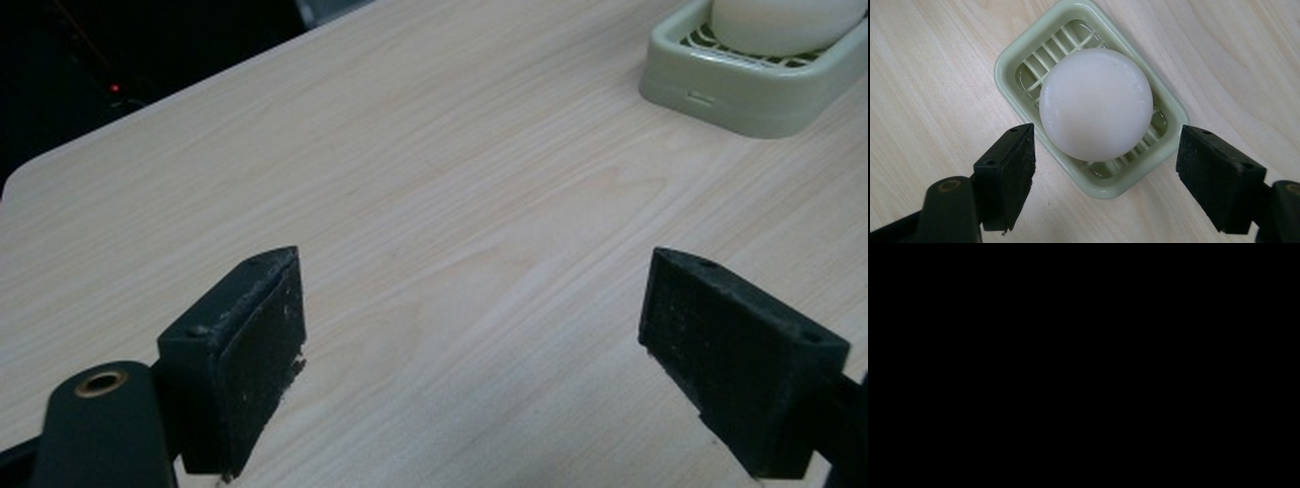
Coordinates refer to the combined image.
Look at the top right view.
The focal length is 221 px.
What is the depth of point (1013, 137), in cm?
8.6
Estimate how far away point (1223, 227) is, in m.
0.07
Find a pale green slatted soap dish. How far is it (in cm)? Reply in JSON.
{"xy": [1017, 56], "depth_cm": 14.5}
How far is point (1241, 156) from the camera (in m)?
0.07
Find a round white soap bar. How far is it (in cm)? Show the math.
Pixel: (1096, 104)
Endpoints: (1039, 105), (1152, 105)
Size in pixels = 1152 - 1039 = 113 px
Actual size: about 6.1 cm
Depth = focal length * actual size / size in pixels = 221 * 6.1 / 113 = 11.9 cm
